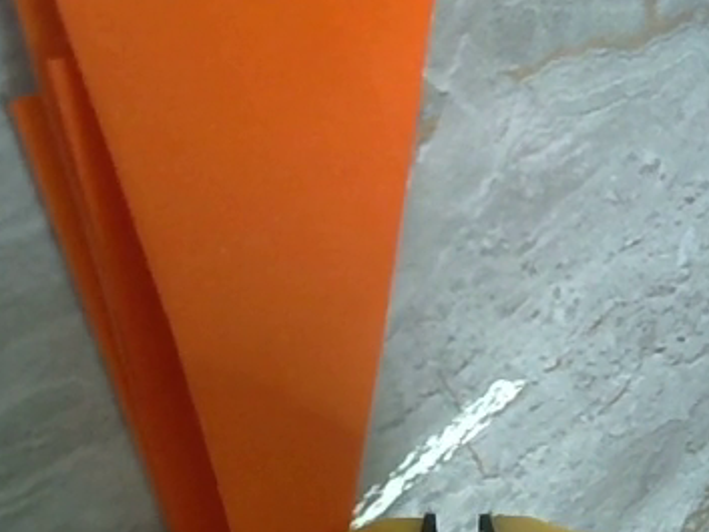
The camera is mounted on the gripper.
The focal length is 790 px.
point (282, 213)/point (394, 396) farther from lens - Point (394, 396)
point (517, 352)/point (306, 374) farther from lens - Point (517, 352)
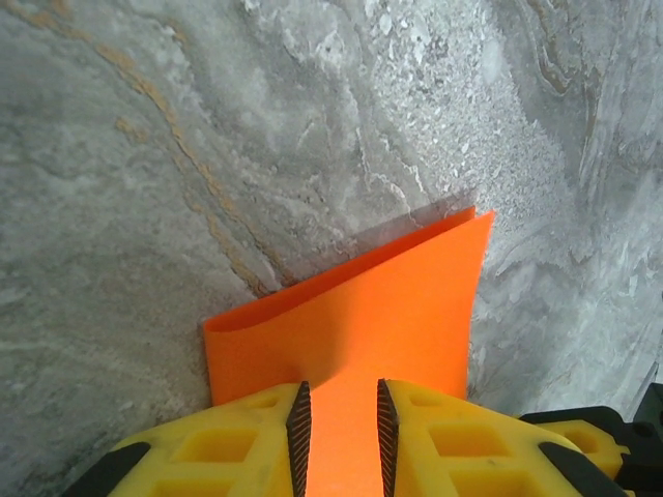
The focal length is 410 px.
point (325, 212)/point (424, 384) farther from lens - Point (424, 384)
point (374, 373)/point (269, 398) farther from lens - Point (374, 373)
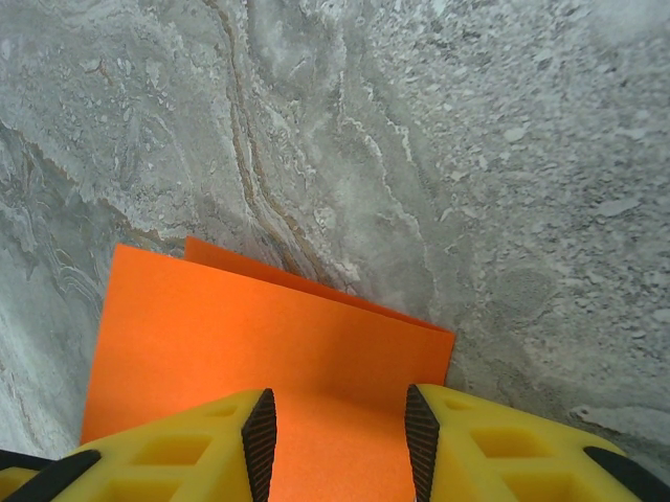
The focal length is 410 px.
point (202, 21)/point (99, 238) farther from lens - Point (99, 238)
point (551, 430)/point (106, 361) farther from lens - Point (106, 361)
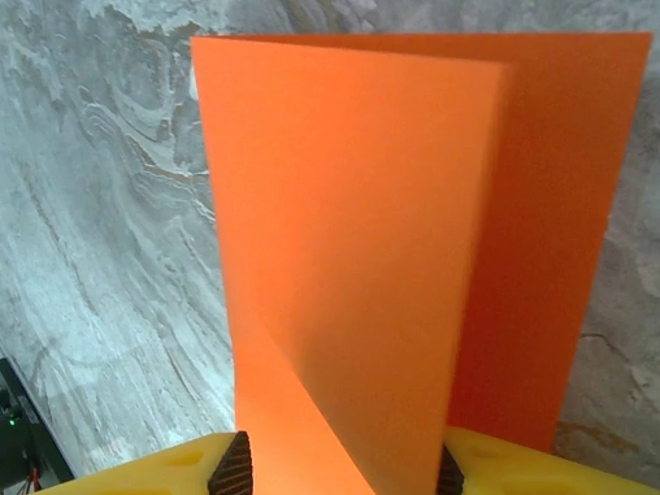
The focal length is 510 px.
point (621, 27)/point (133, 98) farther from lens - Point (133, 98)
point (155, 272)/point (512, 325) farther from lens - Point (155, 272)
